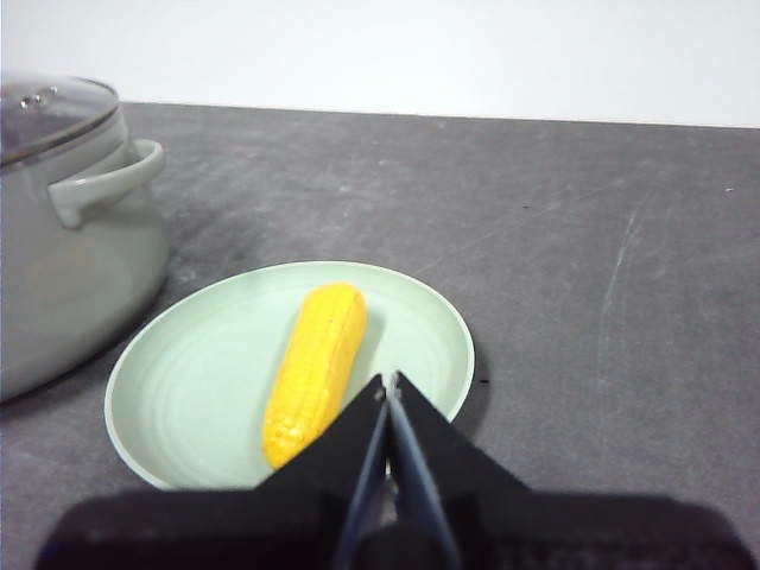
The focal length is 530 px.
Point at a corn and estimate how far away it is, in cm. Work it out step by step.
Position in the image: (328, 331)
Edge pixels: (280, 365), (344, 386)
Span in the image = √((344 - 280)² + (386 - 365)²) = 67 px
Real span ≈ 3.6 cm
Distance = focal length · real span / span in the image = 530 · 3.6 / 67 = 28.5 cm
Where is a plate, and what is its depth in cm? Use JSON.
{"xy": [191, 380], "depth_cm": 31.9}
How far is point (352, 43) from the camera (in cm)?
76.5
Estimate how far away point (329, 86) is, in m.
0.808
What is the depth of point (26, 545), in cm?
24.0
